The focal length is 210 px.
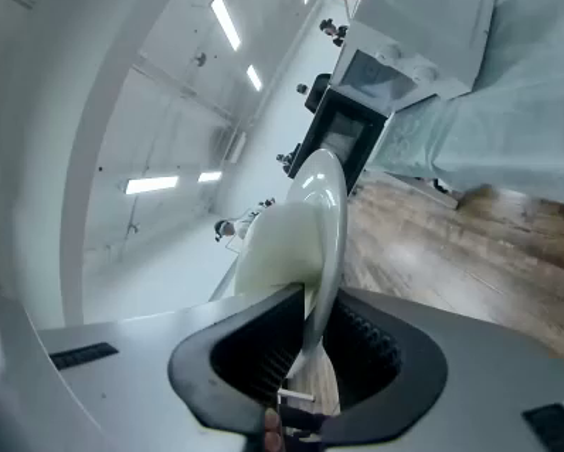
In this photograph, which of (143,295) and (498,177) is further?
(143,295)

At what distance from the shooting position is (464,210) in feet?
3.23

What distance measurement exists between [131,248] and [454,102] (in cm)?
465.1

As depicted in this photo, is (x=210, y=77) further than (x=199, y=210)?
No

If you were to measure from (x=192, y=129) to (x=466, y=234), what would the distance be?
14.955 ft

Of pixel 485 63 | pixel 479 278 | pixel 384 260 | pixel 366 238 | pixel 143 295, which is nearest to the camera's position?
pixel 485 63

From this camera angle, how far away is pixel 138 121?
2609 millimetres

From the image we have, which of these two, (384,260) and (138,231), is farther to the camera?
(138,231)

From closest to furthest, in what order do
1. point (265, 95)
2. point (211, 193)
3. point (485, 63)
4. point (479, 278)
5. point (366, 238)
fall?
1. point (485, 63)
2. point (479, 278)
3. point (366, 238)
4. point (265, 95)
5. point (211, 193)

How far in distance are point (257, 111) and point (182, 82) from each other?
2.47 meters

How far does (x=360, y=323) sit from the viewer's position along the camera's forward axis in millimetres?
81

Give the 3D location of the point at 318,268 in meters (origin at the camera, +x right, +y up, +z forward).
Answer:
(0.018, -0.022, 0.111)

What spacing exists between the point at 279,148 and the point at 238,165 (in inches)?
48.18

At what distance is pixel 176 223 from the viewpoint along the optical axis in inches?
190.46

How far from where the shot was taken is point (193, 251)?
4.50 m

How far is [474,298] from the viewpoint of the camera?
78.2 centimetres

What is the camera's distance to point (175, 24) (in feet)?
6.78

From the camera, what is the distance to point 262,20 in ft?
10.56

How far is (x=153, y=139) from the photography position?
3.12m

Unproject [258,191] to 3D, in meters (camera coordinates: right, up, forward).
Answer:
(-0.615, 0.862, 5.509)

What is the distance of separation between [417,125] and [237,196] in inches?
218.61

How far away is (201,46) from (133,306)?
13.856 feet

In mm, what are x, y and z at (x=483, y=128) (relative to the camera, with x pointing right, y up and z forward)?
(299, 131, 209)
